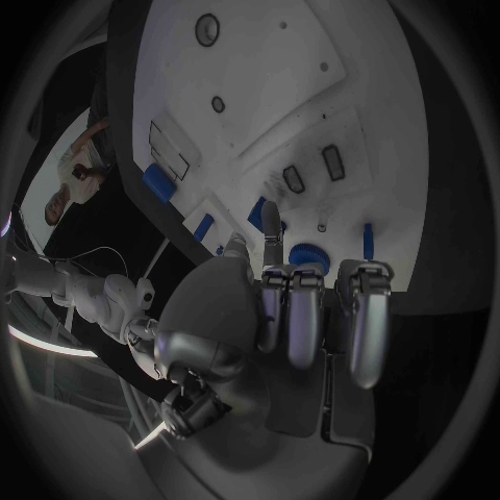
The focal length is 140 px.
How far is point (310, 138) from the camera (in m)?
0.083
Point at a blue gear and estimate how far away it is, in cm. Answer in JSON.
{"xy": [302, 252], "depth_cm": 17.7}
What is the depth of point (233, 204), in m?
0.191
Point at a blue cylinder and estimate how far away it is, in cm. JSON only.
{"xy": [153, 177], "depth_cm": 19.2}
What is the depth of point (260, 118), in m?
0.089
